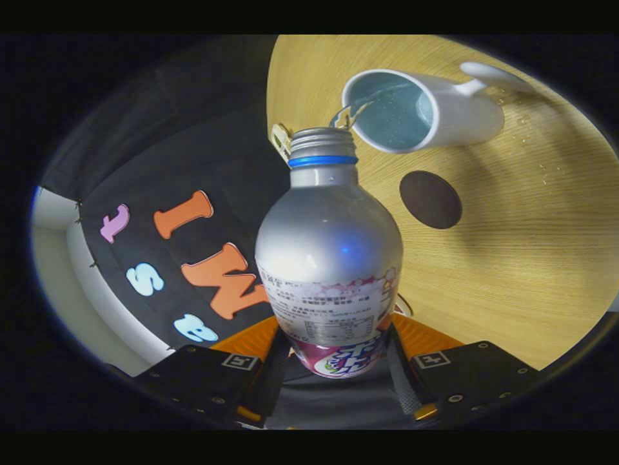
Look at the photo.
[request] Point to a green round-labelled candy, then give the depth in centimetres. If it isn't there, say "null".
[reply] null
